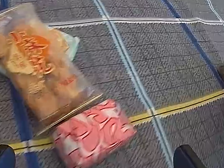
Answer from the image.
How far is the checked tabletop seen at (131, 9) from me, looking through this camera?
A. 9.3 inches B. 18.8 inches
A. 9.3 inches
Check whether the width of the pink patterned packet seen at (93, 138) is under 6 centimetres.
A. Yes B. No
A. Yes
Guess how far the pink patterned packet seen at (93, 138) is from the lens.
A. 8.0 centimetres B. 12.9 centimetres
B. 12.9 centimetres
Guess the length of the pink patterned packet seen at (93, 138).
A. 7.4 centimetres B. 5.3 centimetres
B. 5.3 centimetres
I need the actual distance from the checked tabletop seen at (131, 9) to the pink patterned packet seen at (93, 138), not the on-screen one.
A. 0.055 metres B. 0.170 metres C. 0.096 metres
B. 0.170 metres
